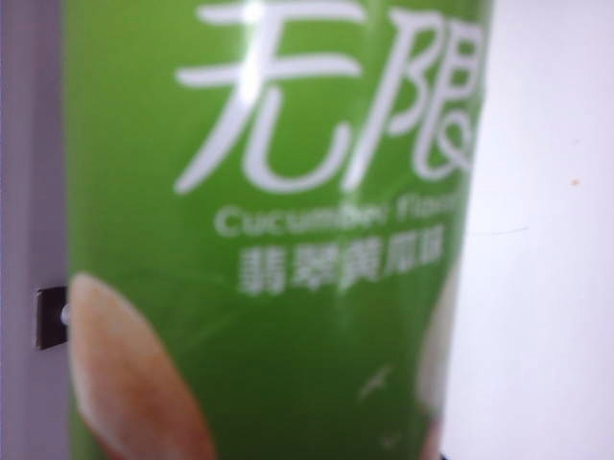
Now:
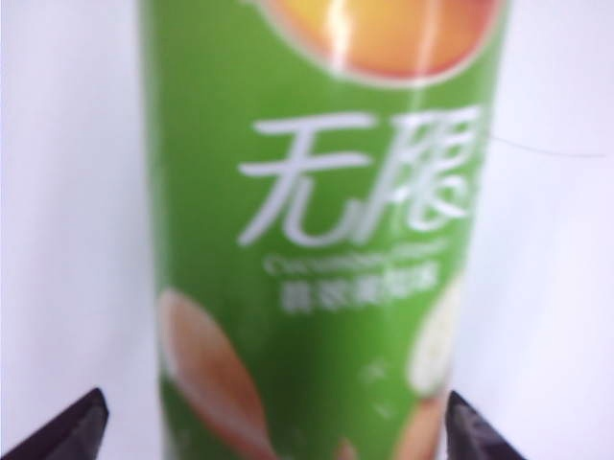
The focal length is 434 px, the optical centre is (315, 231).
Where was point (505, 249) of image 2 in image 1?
[488, 290]
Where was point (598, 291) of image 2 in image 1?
[556, 304]
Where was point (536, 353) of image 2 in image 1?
[532, 349]
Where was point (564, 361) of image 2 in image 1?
[553, 352]
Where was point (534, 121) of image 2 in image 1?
[478, 221]
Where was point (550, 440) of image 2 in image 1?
[567, 409]
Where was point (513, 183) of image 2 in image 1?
[479, 254]
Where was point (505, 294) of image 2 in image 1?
[498, 316]
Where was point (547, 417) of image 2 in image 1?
[558, 392]
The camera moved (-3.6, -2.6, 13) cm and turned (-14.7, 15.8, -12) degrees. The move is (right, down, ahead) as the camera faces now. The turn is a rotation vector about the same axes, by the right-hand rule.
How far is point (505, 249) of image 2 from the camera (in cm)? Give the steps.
In image 1: (488, 290)
Lens distortion: small
Corrected for the turn = (488, 290) rotated by (14.7, -15.8, 12) degrees = (356, 198)
Shift in x = 356 - 505 = -149 px
Pixels from centre = 356 - 315 = 41 px
Depth = (focal length × move right - pixels from centre × move ahead) / shift = (434 × (-3.6) - 41 × 13) / (-149) = (-1562.4 - 533) / (-149) = -2095.4 / (-149) = 14.1 cm
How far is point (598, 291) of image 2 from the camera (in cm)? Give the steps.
In image 1: (556, 304)
Lens distortion: small
Corrected for the turn = (556, 304) rotated by (14.7, -15.8, 12) degrees = (408, 222)
Shift in x = 408 - 598 = -190 px
Pixels from centre = 408 - 315 = 93 px
Depth = (focal length × move right - pixels from centre × move ahead) / shift = (434 × (-3.6) - 93 × 13) / (-190) = (-1562.4 - 1209) / (-190) = -2771.4 / (-190) = 14.6 cm
